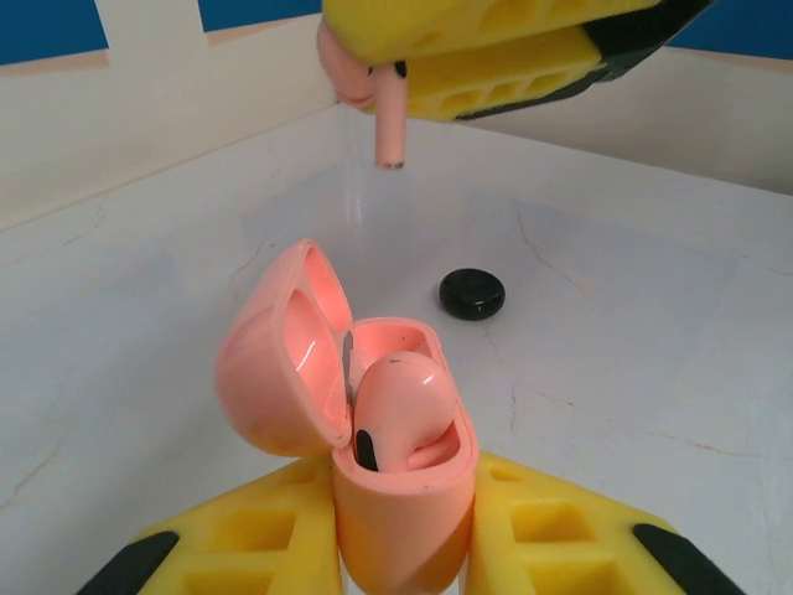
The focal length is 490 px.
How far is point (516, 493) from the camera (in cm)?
7.0
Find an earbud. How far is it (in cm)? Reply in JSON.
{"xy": [405, 403], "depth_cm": 6.8}
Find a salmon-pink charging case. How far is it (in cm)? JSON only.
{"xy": [403, 523], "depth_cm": 6.4}
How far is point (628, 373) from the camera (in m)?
0.321
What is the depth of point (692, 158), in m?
0.633
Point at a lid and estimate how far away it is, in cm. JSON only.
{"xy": [279, 368], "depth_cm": 5.9}
